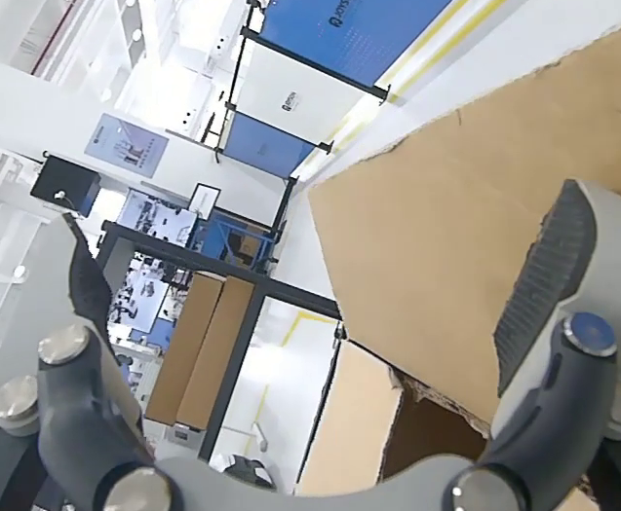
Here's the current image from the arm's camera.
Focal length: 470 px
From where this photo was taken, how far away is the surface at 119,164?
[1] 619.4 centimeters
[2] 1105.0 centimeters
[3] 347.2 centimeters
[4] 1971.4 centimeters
3
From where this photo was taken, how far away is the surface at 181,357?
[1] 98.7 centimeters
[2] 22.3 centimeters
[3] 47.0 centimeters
1
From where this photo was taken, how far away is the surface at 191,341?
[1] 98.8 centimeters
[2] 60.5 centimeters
1
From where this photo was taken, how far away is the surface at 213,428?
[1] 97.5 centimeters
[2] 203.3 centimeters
1
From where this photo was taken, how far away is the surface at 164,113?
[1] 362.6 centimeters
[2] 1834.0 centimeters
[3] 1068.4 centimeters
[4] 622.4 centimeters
4
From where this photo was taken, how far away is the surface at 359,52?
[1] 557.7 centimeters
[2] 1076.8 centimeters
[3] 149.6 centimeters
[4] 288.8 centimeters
4
